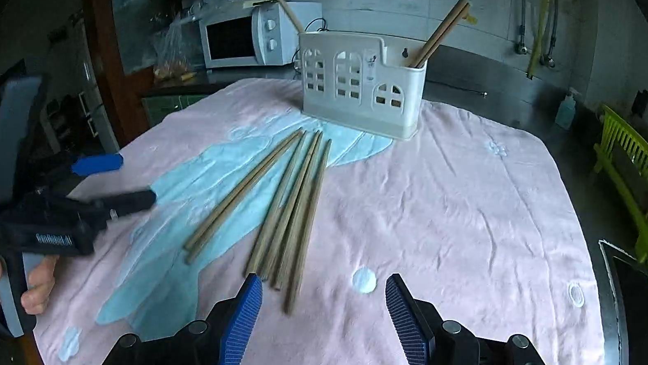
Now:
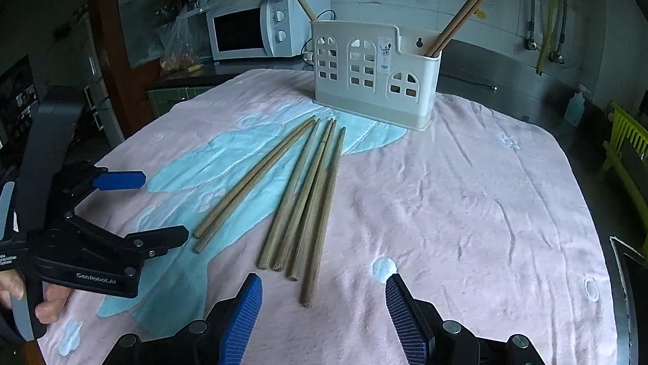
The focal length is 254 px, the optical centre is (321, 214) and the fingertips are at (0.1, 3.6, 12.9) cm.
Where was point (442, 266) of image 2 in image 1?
[421, 276]
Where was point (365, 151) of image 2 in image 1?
[349, 163]
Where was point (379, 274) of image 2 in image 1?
[358, 284]
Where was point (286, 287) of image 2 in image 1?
[270, 297]
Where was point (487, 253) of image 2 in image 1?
[467, 262]
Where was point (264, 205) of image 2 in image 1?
[251, 217]
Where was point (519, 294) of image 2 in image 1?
[498, 302]
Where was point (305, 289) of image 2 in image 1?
[288, 299]
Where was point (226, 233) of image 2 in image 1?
[216, 244]
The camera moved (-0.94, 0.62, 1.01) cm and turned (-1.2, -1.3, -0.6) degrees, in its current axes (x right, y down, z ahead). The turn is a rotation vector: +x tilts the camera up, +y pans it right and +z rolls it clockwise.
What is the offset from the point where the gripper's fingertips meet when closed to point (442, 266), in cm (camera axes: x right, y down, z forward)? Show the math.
Match in image 1: (421, 276)
Lens distortion: too large to triangulate
Depth ≈ 17.3 cm
Right of the camera ≈ 9.1 cm
Down from the camera ≈ 3.9 cm
From the fingertips = (right, down, depth) − fingertips = (9.1, 3.9, 17.3) − (0.1, 3.6, 12.9) = (9.0, 0.3, 4.4) cm
Between the fingers? no
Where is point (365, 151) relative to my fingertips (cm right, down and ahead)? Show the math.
Match in image 1: (349, 163)
Lens distortion: small
Corrected for the turn = (349, 163) rotated by (1.2, 1.3, 0.6) degrees = (356, 158)
Parallax in x = 356 − 365 = -9 px, too small to triangulate
Depth ≈ 28.4 cm
Right of the camera ≈ 5.0 cm
Down from the camera ≈ -7.3 cm
From the fingertips = (right, down, depth) − fingertips = (5.0, -7.3, 28.4) − (0.1, 3.6, 12.9) = (4.9, -10.9, 15.5) cm
Between the fingers? no
